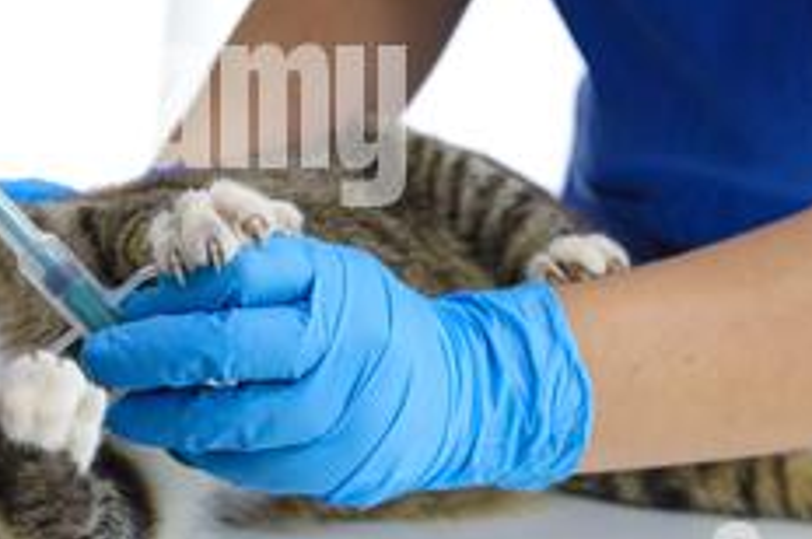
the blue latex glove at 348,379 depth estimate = 32 in
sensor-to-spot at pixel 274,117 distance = 43 in
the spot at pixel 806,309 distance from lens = 34 in
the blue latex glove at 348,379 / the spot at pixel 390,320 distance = 1 in
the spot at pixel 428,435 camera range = 33 in
